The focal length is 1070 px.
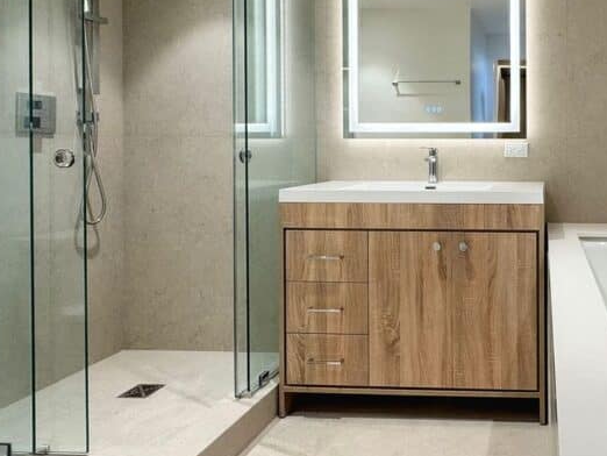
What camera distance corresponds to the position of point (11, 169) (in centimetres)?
306

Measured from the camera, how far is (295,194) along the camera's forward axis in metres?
4.32

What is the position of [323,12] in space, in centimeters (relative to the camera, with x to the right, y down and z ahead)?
(10, -102, 518)

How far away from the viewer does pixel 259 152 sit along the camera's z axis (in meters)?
4.18

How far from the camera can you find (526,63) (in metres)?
5.05

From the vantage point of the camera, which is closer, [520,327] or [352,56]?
[520,327]

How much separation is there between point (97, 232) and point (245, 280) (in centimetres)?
114

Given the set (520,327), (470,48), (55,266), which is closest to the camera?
(55,266)

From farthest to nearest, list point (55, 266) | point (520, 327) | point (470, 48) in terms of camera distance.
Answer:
point (470, 48), point (520, 327), point (55, 266)

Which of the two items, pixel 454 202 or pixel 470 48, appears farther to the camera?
pixel 470 48

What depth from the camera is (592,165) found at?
503 cm

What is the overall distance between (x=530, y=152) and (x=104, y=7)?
2124 mm

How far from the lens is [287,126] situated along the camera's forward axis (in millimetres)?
4601

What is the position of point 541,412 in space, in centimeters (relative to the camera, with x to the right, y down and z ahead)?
(94, 73, 419)

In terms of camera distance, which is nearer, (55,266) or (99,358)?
(55,266)

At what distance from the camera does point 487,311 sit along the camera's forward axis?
4205 mm

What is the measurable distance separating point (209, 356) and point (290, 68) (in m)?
1.47

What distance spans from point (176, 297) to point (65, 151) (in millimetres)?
2243

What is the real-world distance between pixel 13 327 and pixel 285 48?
196 centimetres

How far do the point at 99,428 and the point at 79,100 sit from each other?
111 cm

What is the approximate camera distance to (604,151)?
5.01m

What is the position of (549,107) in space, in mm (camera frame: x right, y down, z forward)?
(1150, -561, 5055)

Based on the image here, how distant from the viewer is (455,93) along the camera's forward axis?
16.6 ft
